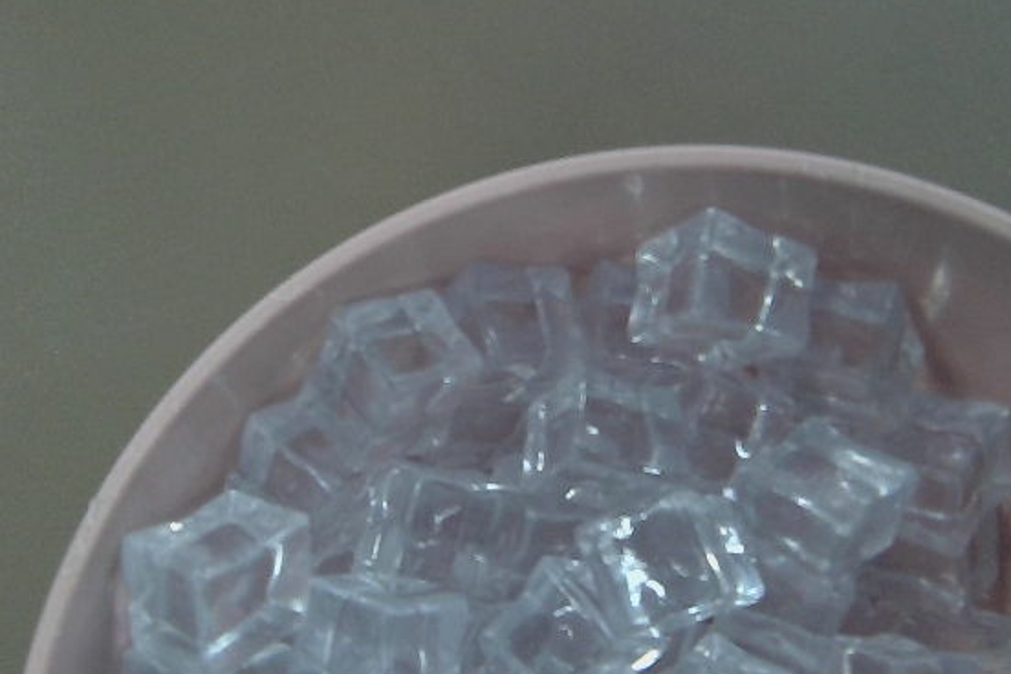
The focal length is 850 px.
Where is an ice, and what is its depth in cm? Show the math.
Location: (217, 581)
Opposite edges: (131, 597), (306, 574)
Apparent span = √((306 - 131)² + (597 - 574)²) = 177 px
Actual span ≈ 2.8 cm
Distance from the camera = focal length · actual span / apparent span = 850 · 2.8 / 177 = 13.4 cm
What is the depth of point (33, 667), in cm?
13.1
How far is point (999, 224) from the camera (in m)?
0.21
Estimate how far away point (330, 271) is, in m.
0.13
